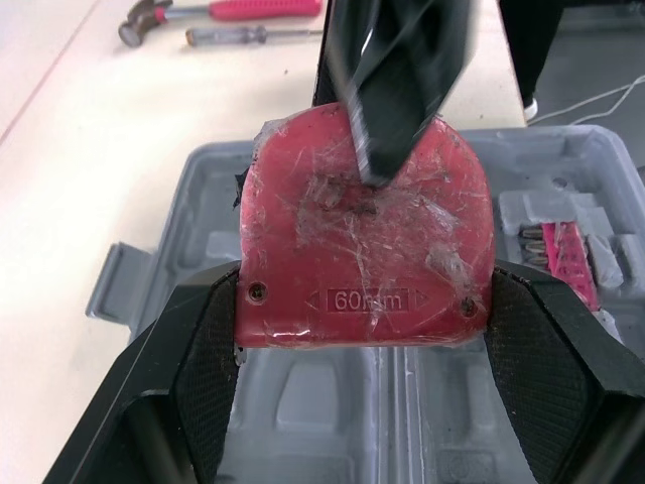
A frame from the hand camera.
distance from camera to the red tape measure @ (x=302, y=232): 90 mm
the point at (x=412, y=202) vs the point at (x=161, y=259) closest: The point at (x=412, y=202)
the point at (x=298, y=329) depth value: 86 mm
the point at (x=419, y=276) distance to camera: 87 mm
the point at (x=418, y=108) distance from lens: 71 mm
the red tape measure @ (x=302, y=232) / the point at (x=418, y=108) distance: 36 mm
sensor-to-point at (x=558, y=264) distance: 182 mm
